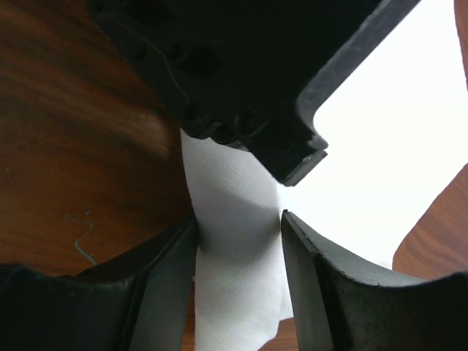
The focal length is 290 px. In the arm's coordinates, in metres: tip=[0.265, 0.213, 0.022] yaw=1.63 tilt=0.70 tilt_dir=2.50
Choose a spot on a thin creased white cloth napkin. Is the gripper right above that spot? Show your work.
Thin creased white cloth napkin: at (393, 124)
Where the gripper would land: (237, 214)
Gap right in the image: about 0.125 m
Gap up in the image: about 0.036 m
Image right, in the arm's axes = (cos(yaw), sin(yaw)) = (cos(1.63), sin(1.63)) = (-0.059, 0.998)
Image up, in the arm's axes = (-sin(yaw), cos(yaw)) = (-0.998, -0.059)
Move = gap right * image right + gap up * image up = 0.125 * (-0.059, 0.998) + 0.036 * (-0.998, -0.059) = (-0.043, 0.123) m
New position = tip + move = (0.265, 0.213) + (-0.043, 0.123) = (0.222, 0.336) m
Length of the move = sqrt((-0.043)^2 + 0.123^2) = 0.130 m
Lined up (within 0.02 m)? 0.130 >= 0.02, so no
